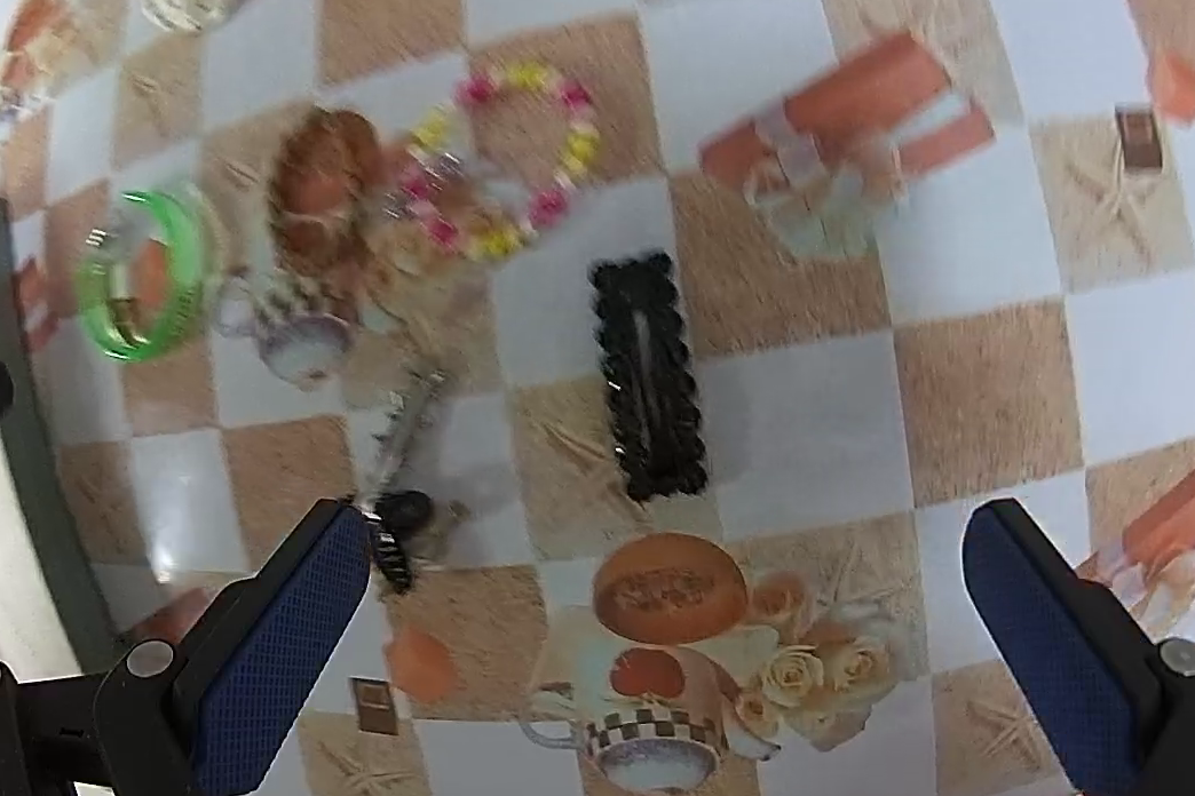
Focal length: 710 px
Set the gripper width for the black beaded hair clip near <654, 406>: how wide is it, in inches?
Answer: Around 1.1 in across.
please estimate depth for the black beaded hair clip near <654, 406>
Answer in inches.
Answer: 8.7 in or so.
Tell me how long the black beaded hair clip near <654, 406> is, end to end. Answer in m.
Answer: I make the black beaded hair clip near <654, 406> about 0.077 m.
